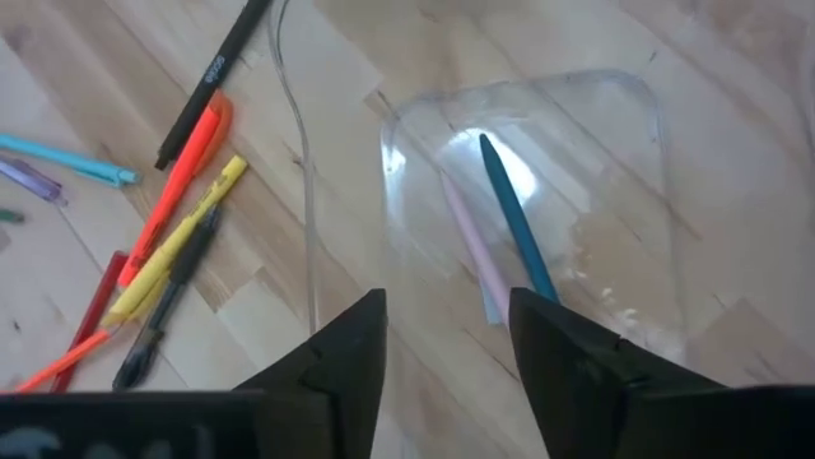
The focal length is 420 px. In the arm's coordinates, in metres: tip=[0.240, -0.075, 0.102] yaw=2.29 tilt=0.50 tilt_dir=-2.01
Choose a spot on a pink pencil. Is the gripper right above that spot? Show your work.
Pink pencil: pixel (490, 278)
Where the gripper would land: (474, 286)
Gap right in the image ≈ 0.008 m
Gap up in the image ≈ 0.005 m
Image right, in the arm's axes = (cos(yaw), sin(yaw)) = (cos(2.29), sin(2.29)) = (-0.659, 0.752)
Image up, in the arm's axes = (-sin(yaw), cos(yaw)) = (-0.752, -0.659)
Move = gap right × image right + gap up × image up = 0.008 × (-0.659, 0.752) + 0.005 × (-0.752, -0.659) = (-0.009, 0.003) m
New position = tip + move = (0.240, -0.075) + (-0.009, 0.003) = (0.231, -0.072) m
Distance to move = √((-0.009)² + 0.003²) = 0.009 m
Lined up (within 0.02 m)? 0.009 < 0.02, so yes
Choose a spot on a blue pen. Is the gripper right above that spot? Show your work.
Blue pen: pixel (106, 172)
Where the gripper would land: (474, 286)
Gap right in the image ≈ -0.241 m
Gap up in the image ≈ 0.071 m
Image right, in the arm's axes = (cos(yaw), sin(yaw)) = (cos(2.29), sin(2.29)) = (-0.659, 0.752)
Image up, in the arm's axes = (-sin(yaw), cos(yaw)) = (-0.752, -0.659)
Move = gap right × image right + gap up × image up = -0.241 × (-0.659, 0.752) + 0.071 × (-0.752, -0.659) = (0.105, -0.228) m
New position = tip + move = (0.240, -0.075) + (0.105, -0.228) = (0.345, -0.303) m
Distance to move = √(0.105² + (-0.228)²) = 0.251 m
Lined up (within 0.02 m)? 0.251 ≥ 0.02, so no
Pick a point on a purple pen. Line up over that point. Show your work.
Purple pen: pixel (15, 167)
Where the gripper would land: (474, 286)
Gap right in the image ≈ -0.321 m
Gap up in the image ≈ 0.079 m
Image right, in the arm's axes = (cos(yaw), sin(yaw)) = (cos(2.29), sin(2.29)) = (-0.659, 0.752)
Image up, in the arm's axes = (-sin(yaw), cos(yaw)) = (-0.752, -0.659)
Move = gap right × image right + gap up × image up = -0.321 × (-0.659, 0.752) + 0.079 × (-0.752, -0.659) = (0.152, -0.293) m
New position = tip + move = (0.240, -0.075) + (0.152, -0.293) = (0.392, -0.368) m
Distance to move = √(0.152² + (-0.293)²) = 0.330 m
Lined up to begin with (within 0.02 m)? 0.330 ≥ 0.02, so no
